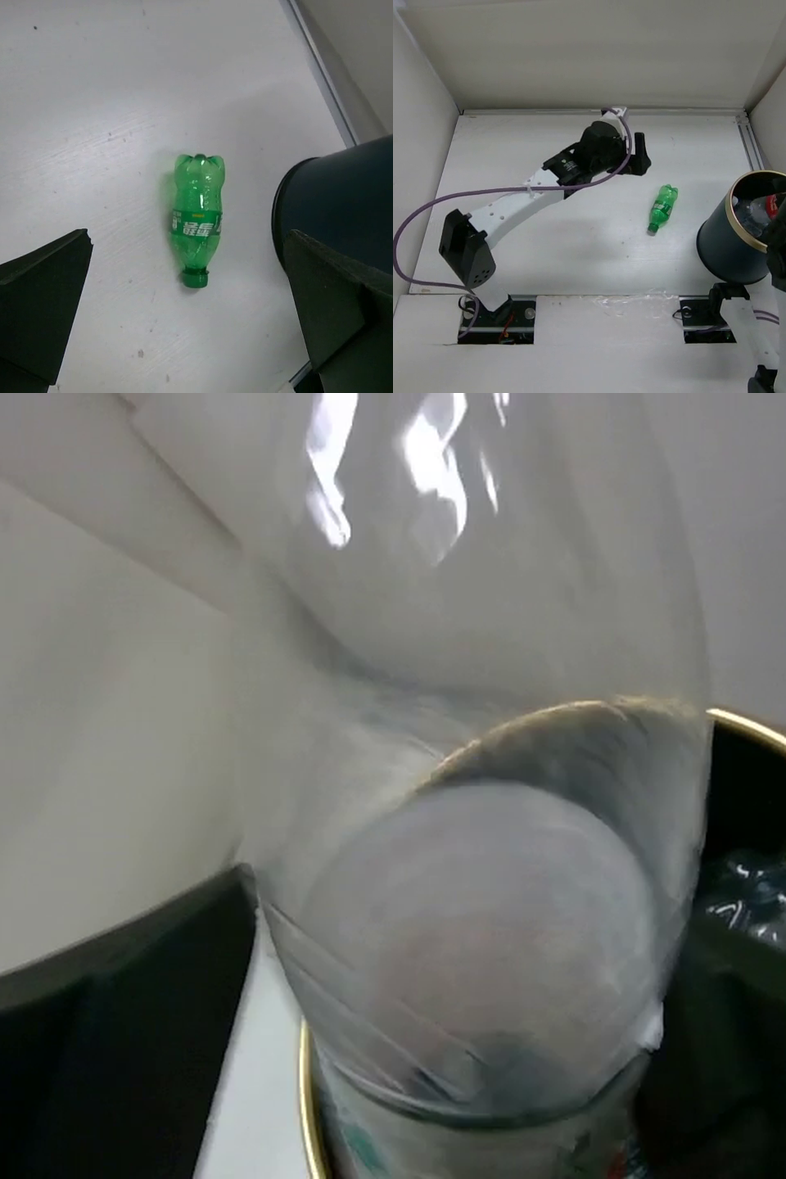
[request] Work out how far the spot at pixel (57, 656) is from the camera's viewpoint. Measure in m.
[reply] 0.632
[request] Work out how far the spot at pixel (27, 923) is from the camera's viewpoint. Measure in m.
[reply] 0.687
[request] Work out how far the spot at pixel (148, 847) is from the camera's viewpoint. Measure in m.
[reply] 0.746
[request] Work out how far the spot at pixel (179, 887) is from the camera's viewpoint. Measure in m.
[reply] 0.784
